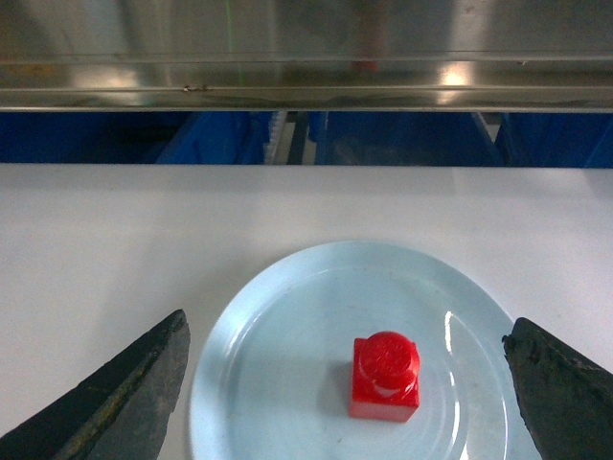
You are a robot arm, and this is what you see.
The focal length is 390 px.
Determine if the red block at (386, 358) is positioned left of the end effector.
No.
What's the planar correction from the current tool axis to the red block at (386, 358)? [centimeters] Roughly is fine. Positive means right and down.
(2, 7)
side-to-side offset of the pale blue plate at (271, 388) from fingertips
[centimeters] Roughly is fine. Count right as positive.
-3
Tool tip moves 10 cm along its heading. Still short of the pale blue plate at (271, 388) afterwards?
No.
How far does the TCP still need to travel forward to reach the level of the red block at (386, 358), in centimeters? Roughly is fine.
5
